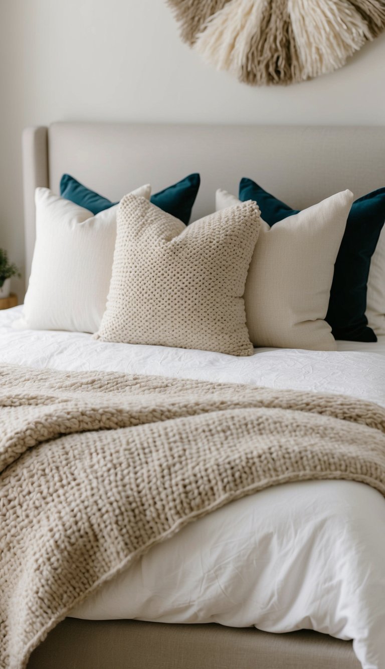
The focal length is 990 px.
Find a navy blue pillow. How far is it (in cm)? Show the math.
Location: (162, 199)
Endpoints: (60, 194), (194, 198)
Size in the image = sqrt((194 - 60)^2 + (198 - 194)^2) = 134 px
Physical size ≈ 46.7 cm
Depth = focal length * physical size / size in the image = 990 * 46.7 / 134 = 345.0 cm
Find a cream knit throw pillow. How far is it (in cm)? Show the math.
Location: (181, 279)
Endpoints: (95, 335), (258, 228)
Size in the image = sqrt((258 - 95)^2 + (335 - 228)^2) = 195 px
Physical size ≈ 58.6 cm
Depth = focal length * physical size / size in the image = 990 * 58.6 / 195 = 297.5 cm
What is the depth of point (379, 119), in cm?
355.7
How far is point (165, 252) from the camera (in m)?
2.979
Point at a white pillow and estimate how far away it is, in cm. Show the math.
Location: (295, 274)
Endpoints: (280, 347), (310, 207)
Size in the image = sqrt((310 - 280)^2 + (347 - 207)^2) = 143 px
Physical size ≈ 43.9 cm
Depth = focal length * physical size / size in the image = 990 * 43.9 / 143 = 303.9 cm
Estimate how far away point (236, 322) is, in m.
2.993
